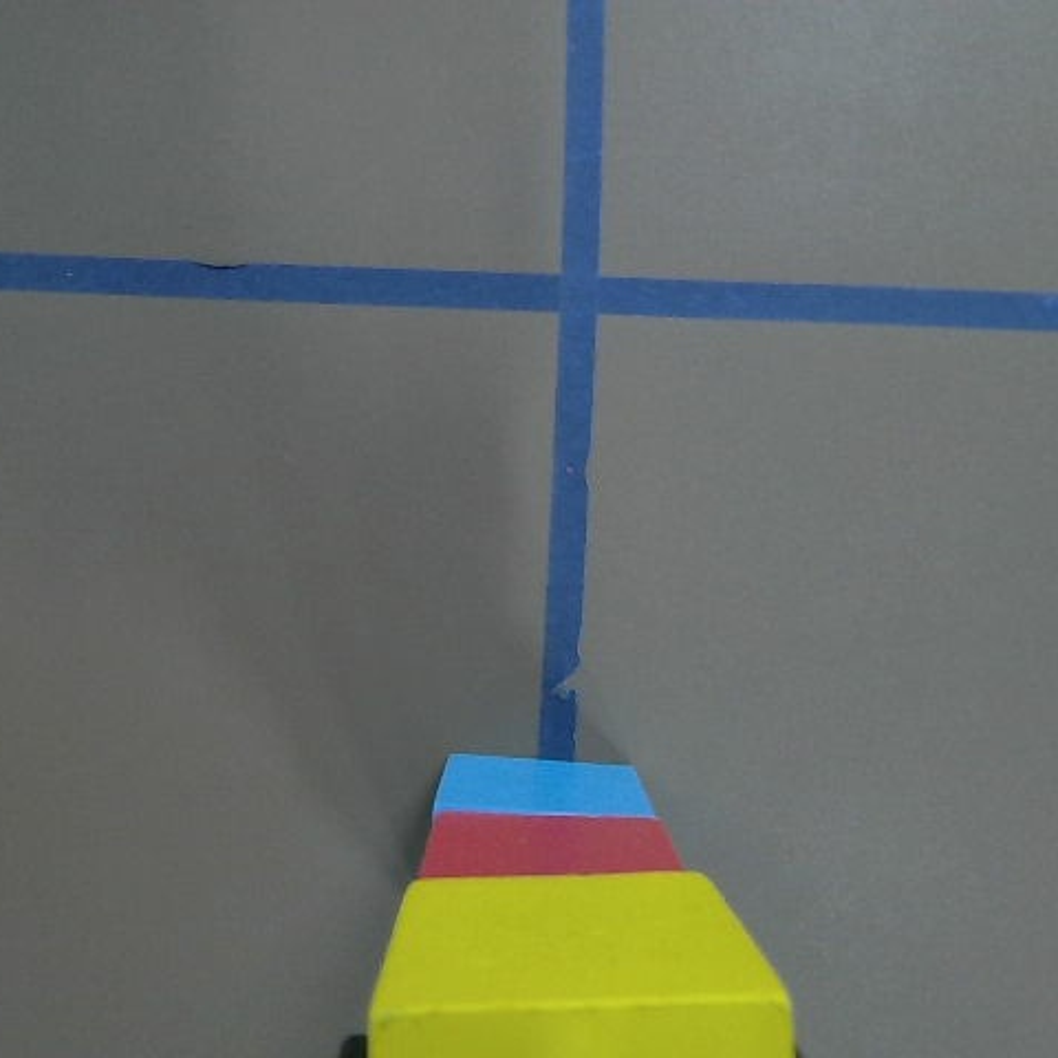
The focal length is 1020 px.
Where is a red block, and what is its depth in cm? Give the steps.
Location: (468, 843)
Endpoints: (428, 844), (671, 844)
Size in pixels = 671 - 428 = 243 px
Actual size ≈ 4.8 cm
Depth = focal length * actual size / size in pixels = 1020 * 4.8 / 243 = 20.1 cm
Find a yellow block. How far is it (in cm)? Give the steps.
Location: (556, 964)
Endpoints: (384, 965), (770, 965)
Size in pixels = 770 - 384 = 386 px
Actual size ≈ 5.5 cm
Depth = focal length * actual size / size in pixels = 1020 * 5.5 / 386 = 14.5 cm
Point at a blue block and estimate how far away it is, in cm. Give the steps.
Location: (479, 783)
Endpoints: (442, 784), (642, 786)
Size in pixels = sqrt((642 - 442)^2 + (786 - 784)^2) = 200 px
Actual size ≈ 4.8 cm
Depth = focal length * actual size / size in pixels = 1020 * 4.8 / 200 = 24.5 cm
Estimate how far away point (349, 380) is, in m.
0.273
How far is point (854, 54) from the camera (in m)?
0.268
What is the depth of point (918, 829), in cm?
27.2
